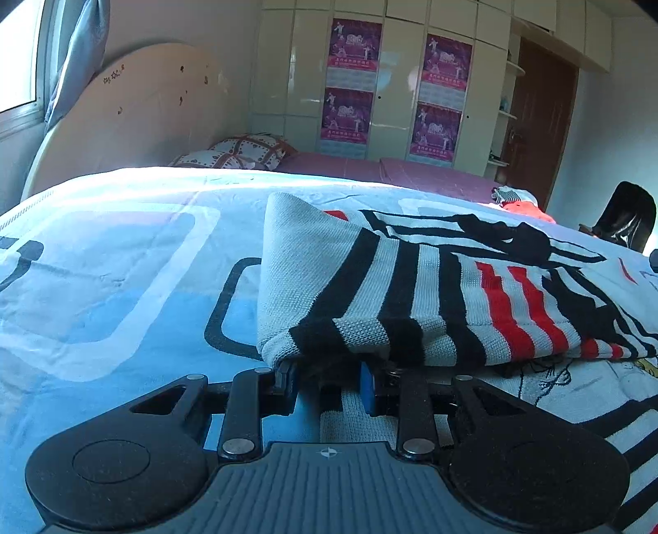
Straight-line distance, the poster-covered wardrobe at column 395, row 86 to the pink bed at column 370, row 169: 0.98 meters.
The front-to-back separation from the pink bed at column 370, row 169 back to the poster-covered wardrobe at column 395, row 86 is 0.33 meters.
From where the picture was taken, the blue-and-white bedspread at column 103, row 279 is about 0.18 meters away.
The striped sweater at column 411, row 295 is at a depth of 0.17 meters.
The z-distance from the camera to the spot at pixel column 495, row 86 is 1.88 meters.
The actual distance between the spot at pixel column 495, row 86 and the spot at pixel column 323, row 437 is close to 2.83 meters.
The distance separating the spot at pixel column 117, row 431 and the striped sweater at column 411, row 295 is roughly 0.16 meters.
